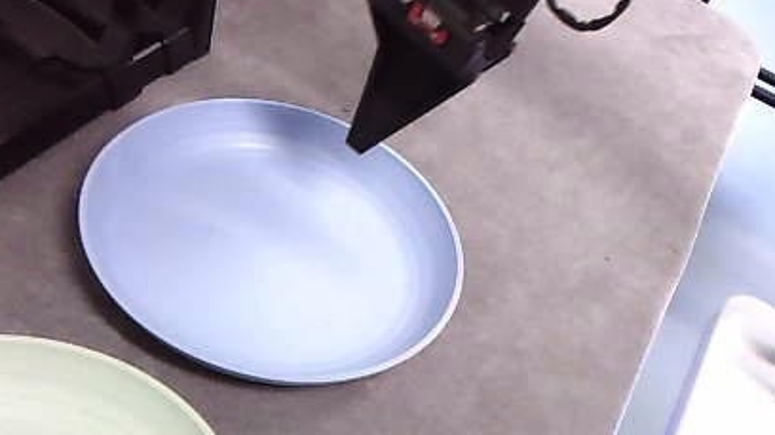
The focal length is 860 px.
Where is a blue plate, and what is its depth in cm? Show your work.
Position in the image: (285, 257)
Edge pixels: (82, 188), (458, 296)
Apparent span = sqrt((458 - 82)**2 + (296 - 188)**2) = 391 px
True span ~ 20.0 cm
Depth = focal length * true span / apparent span = 860 * 20.0 / 391 = 44.0 cm
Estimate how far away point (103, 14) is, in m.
0.51
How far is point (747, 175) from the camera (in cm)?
209.9
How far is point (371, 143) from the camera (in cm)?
47.7
